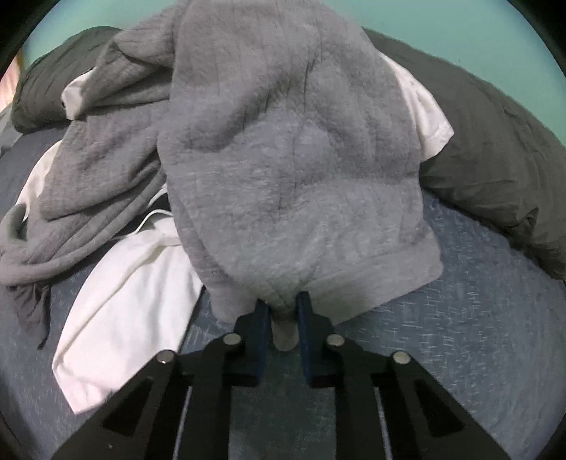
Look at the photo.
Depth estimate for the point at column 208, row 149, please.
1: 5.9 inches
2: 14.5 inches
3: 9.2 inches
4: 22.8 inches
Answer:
1: 5.9 inches
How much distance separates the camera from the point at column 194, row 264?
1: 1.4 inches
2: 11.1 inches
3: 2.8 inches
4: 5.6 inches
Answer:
4: 5.6 inches
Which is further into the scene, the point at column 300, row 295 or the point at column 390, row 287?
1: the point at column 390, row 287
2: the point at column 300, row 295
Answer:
1: the point at column 390, row 287
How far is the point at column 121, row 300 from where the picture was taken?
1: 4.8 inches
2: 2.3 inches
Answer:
1: 4.8 inches
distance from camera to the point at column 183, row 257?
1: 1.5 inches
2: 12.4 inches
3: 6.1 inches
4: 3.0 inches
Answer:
3: 6.1 inches
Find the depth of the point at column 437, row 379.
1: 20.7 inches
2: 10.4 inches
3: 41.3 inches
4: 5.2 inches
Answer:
4: 5.2 inches
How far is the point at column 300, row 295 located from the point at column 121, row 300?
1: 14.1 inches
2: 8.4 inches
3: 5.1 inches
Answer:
3: 5.1 inches
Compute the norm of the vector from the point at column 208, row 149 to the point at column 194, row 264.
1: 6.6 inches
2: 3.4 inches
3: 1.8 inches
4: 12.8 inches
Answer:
2: 3.4 inches
